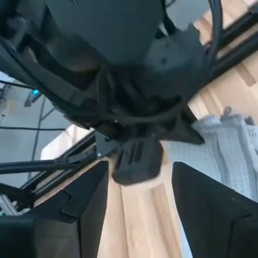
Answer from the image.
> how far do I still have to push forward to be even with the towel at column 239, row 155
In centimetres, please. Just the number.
17.2
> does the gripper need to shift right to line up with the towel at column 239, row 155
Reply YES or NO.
YES
